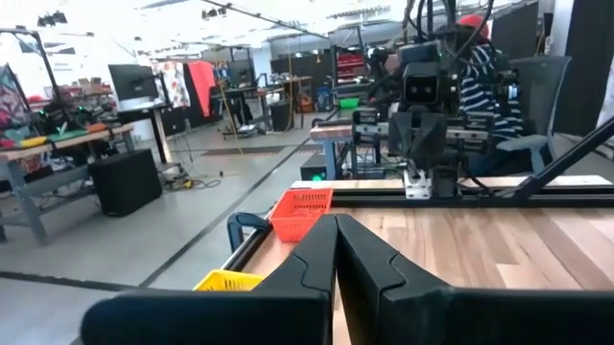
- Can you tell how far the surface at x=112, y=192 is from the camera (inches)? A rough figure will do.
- 121 inches.
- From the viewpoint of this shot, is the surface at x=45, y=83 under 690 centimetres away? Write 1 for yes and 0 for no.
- 1
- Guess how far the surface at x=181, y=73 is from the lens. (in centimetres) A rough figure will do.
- I'd estimate 510 centimetres.
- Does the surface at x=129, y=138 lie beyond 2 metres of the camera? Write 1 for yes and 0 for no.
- 1
